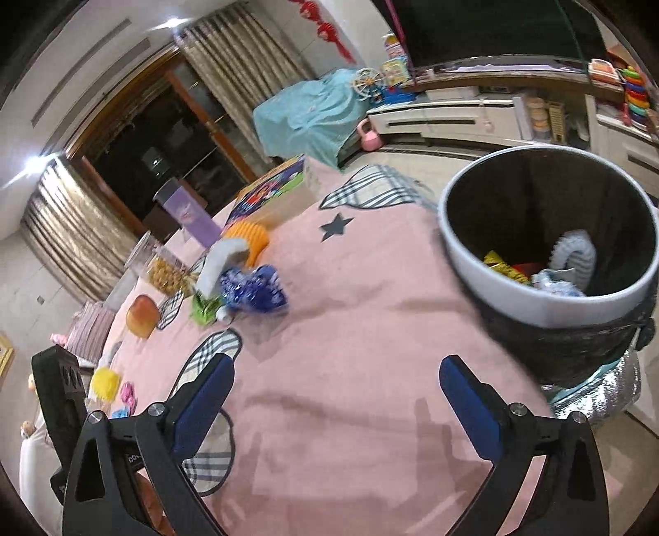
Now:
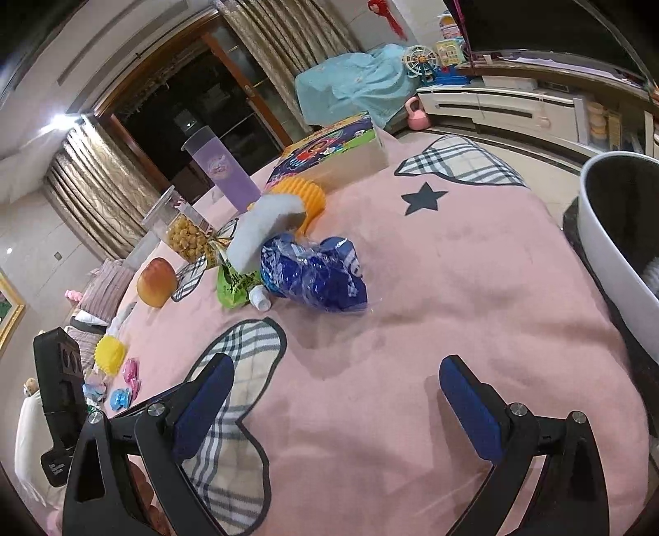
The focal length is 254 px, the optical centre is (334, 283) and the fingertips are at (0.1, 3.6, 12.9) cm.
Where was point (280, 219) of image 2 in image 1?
[230, 257]
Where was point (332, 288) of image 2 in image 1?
[260, 298]
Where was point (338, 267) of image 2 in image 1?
[265, 284]
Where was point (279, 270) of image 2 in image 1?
[231, 292]
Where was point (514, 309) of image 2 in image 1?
[383, 297]
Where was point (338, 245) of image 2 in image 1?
[267, 270]
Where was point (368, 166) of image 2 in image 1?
[298, 205]
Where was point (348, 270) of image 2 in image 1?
[273, 286]
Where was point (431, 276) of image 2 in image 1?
[331, 283]
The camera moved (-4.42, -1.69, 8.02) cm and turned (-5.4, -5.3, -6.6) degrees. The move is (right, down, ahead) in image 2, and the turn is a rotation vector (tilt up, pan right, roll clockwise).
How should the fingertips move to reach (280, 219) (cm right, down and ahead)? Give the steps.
Match in image 1: (230, 257)
Lens distortion: too large to triangulate
Depth ≈ 20.1 cm
Right of the camera ≈ -4.5 cm
Down from the camera ≈ -5.2 cm
From the fingertips = (right, down, depth) - fingertips = (-4.5, -5.2, 20.1) - (0.1, 3.6, 12.9) = (-4.6, -8.8, 7.2) cm
If I closed now, would that point be between the fingertips? no
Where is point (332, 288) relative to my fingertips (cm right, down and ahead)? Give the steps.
Match in image 1: (260, 298)
Lens distortion: too large to triangulate
Depth ≈ 14.7 cm
Right of the camera = (x - centre x) · depth / focal length = (332 - 334) · 14.7 / 254 = -0.1 cm
Down from the camera = (y - centre y) · depth / focal length = (288 - 283) · 14.7 / 254 = 0.3 cm
From the fingertips = (right, down, depth) - fingertips = (-0.1, 0.3, 14.7) - (0.1, 3.6, 12.9) = (-0.2, -3.3, 1.8) cm
If I closed now, would that point be between the fingertips? no
